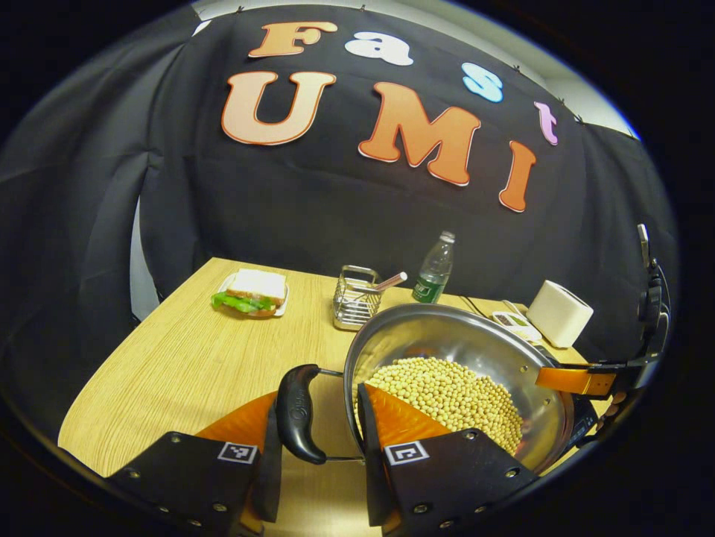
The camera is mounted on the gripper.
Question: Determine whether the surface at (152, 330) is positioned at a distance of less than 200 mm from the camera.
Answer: No.

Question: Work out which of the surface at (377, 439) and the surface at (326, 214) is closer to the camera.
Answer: The surface at (377, 439).

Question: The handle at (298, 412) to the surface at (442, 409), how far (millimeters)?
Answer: 182 mm.

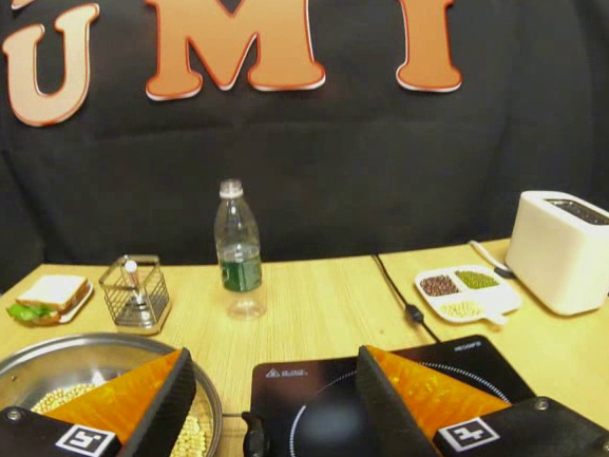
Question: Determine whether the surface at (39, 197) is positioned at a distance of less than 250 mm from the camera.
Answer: No.

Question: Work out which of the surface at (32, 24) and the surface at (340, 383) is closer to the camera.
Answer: The surface at (340, 383).

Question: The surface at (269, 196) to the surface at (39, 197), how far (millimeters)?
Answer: 534 mm.

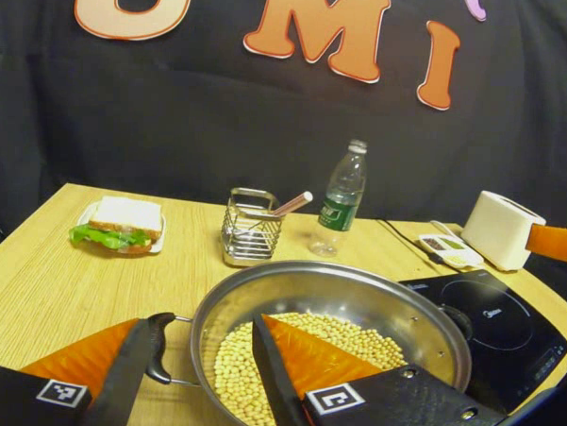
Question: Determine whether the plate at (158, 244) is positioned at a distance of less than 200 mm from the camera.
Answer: No.

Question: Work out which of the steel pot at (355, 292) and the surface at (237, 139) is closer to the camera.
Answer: The steel pot at (355, 292).

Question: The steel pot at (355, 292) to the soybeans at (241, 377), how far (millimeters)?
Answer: 179 mm.

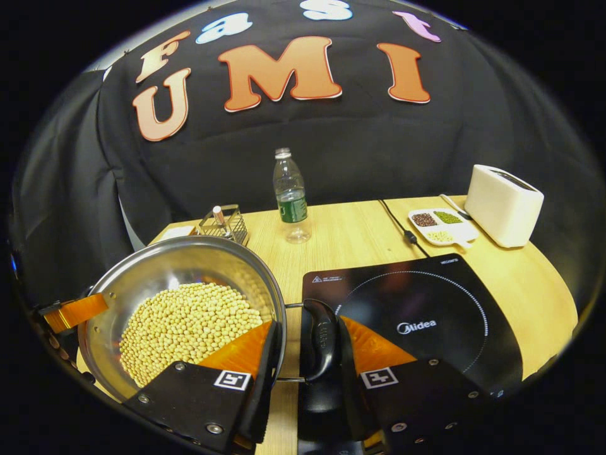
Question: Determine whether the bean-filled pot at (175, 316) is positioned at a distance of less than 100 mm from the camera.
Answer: No.

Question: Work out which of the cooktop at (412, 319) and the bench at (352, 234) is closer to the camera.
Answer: The cooktop.

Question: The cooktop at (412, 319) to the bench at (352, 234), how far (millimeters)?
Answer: 284 mm.

